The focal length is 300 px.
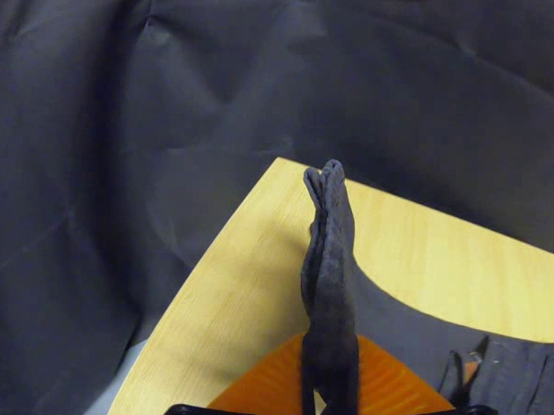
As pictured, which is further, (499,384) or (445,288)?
(445,288)

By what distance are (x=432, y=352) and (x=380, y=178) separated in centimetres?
41.1

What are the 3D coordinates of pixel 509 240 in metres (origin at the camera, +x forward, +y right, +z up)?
(0.482, 0.495, -0.080)

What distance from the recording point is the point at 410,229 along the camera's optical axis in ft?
1.598

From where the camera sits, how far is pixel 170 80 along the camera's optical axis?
507 millimetres

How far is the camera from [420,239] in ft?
1.546

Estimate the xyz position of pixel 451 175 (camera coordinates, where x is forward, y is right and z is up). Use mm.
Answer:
(498, 339, 75)

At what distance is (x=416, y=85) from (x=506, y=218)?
38.0 cm

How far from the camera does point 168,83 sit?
20.04 inches

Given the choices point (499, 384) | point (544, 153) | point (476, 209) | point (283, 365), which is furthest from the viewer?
point (476, 209)

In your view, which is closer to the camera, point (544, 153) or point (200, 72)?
point (544, 153)

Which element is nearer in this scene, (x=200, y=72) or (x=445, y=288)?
(x=445, y=288)

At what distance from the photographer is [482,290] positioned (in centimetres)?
38.7

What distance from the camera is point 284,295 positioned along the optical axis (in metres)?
0.356

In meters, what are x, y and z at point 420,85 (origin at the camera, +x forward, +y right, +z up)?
(0.413, 0.232, 0.239)

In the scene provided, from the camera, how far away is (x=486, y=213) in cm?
51.1

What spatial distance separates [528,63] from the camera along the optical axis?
10.77 inches

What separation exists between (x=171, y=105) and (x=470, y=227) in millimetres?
675

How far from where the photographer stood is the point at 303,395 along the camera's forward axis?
0.079m

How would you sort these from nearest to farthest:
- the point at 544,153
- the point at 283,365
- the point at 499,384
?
the point at 283,365 < the point at 499,384 < the point at 544,153

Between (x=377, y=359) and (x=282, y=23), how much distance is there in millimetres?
550

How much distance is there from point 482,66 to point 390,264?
1.318 ft

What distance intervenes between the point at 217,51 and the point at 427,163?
0.487 meters
